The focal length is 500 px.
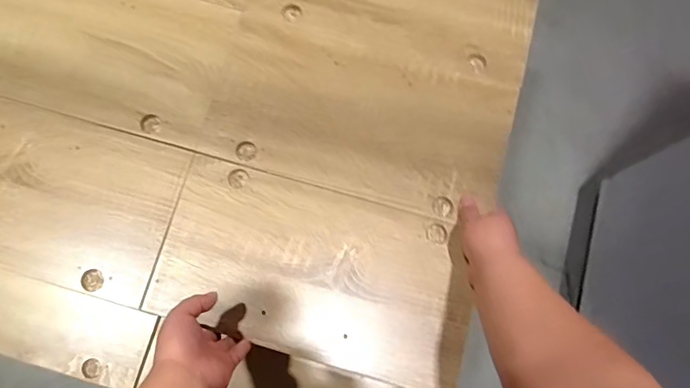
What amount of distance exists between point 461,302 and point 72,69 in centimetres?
54.4

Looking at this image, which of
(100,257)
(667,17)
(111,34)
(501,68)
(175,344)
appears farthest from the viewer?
(667,17)

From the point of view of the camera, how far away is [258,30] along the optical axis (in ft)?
2.099

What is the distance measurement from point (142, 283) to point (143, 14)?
338mm

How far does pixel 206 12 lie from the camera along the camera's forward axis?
639mm

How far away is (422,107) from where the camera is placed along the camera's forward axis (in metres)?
0.649

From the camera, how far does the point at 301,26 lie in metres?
0.653

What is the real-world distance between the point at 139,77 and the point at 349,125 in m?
0.265

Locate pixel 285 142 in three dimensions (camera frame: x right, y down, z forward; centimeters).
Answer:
(-7.4, -6.2, 61.0)

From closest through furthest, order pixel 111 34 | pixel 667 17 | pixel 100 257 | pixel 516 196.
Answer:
pixel 100 257, pixel 111 34, pixel 516 196, pixel 667 17

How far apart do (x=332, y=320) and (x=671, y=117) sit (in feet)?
4.641

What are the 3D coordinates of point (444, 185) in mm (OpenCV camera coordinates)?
(117, -9, 627)

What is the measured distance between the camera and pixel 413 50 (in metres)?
0.664

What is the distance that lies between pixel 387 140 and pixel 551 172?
0.942 meters

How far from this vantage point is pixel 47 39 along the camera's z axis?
0.599 meters

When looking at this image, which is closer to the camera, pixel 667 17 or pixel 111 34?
pixel 111 34

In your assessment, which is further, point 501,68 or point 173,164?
point 501,68

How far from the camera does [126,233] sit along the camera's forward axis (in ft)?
1.821

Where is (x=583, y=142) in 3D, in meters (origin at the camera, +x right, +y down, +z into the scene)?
(0.639, -0.134, 1.475)

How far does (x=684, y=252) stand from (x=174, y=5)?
956mm

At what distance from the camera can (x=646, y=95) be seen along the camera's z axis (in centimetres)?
166.0

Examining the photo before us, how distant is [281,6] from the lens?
65.7cm
